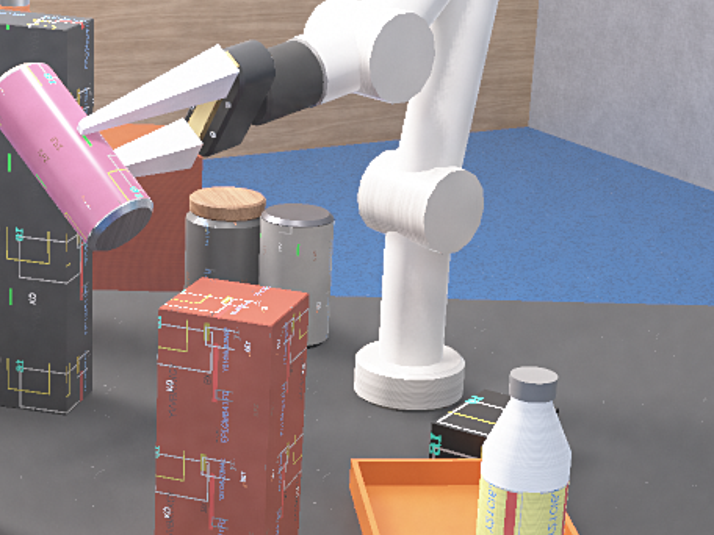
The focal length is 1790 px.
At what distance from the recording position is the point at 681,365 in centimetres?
164.3

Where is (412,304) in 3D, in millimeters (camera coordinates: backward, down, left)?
(-1486, 31, -46)

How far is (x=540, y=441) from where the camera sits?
3.643 ft

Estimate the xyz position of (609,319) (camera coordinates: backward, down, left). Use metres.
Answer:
(-1.757, 0.052, -0.249)

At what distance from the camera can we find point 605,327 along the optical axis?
68.26 inches

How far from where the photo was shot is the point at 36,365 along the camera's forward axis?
1446mm

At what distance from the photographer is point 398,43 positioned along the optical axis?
1375 mm

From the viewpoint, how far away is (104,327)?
1659 mm

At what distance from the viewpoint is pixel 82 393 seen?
1483 mm

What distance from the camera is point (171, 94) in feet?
4.057
